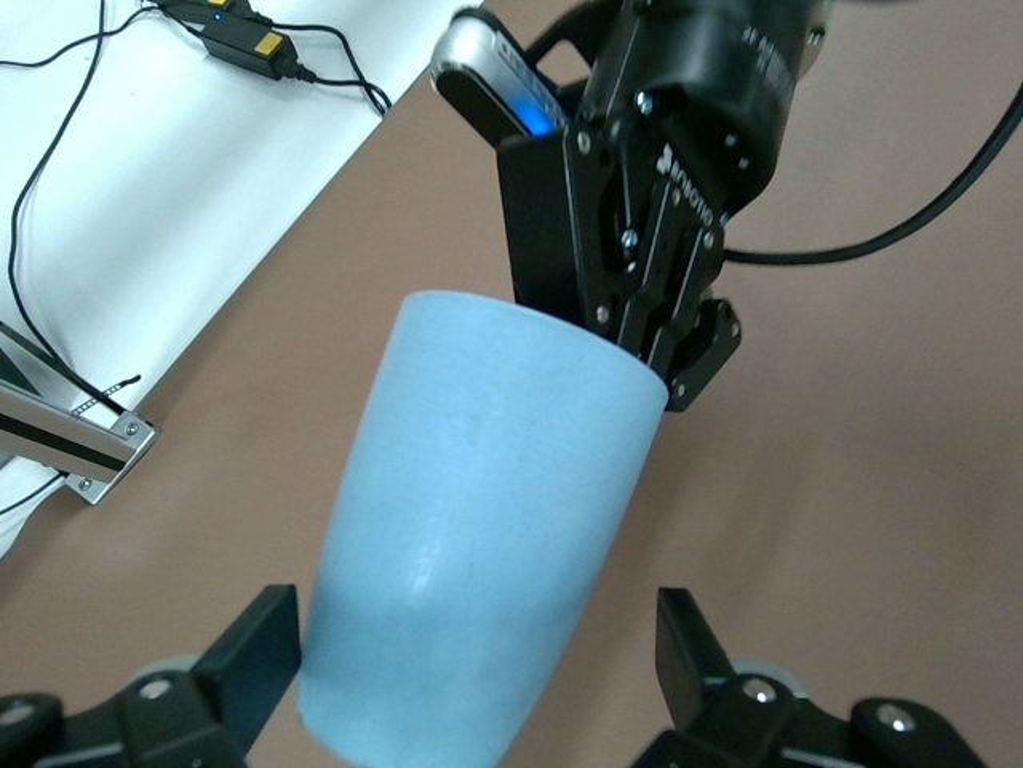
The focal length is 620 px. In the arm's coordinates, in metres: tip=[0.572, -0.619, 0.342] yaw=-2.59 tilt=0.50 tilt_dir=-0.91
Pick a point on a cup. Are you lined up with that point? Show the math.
Cup: pixel (481, 528)
Going straight down, the gripper lands at: (477, 625)
Error right in the picture ~ 0.006 m
Error up in the picture ~ 0.019 m
Picture right, in the arm's axes = (cos(yaw), sin(yaw)) = (cos(-2.59), sin(-2.59)) = (-0.852, -0.524)
Picture up, in the arm's axes = (-sin(yaw), cos(yaw)) = (0.524, -0.852)
Move = error right * picture right + error up * picture up = 0.006 * (-0.852, -0.524) + 0.019 * (0.524, -0.852) = (0.005, -0.019) m
Goal = tip + move = (0.572, -0.619) + (0.005, -0.019) = (0.577, -0.638) m
Length of the move = sqrt(0.005**2 + (-0.019)**2) = 0.01965 m
Lined up (within 0.02 m)? 0.01965 < 0.02, so yes
